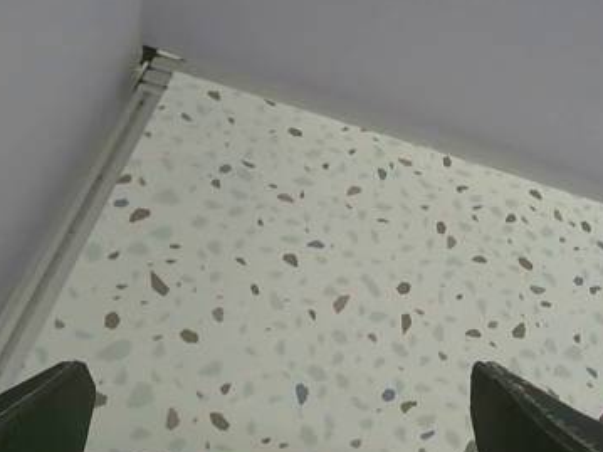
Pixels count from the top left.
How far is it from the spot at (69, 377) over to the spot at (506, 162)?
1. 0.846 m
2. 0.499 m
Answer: 1
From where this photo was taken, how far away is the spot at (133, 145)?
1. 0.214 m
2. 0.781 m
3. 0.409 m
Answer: 2
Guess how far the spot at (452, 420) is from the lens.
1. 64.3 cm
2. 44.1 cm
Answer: 1
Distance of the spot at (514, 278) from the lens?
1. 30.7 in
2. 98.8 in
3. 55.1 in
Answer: 1
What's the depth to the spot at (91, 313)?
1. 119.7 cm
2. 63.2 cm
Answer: 2
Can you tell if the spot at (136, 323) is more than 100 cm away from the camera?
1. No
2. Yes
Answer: 1
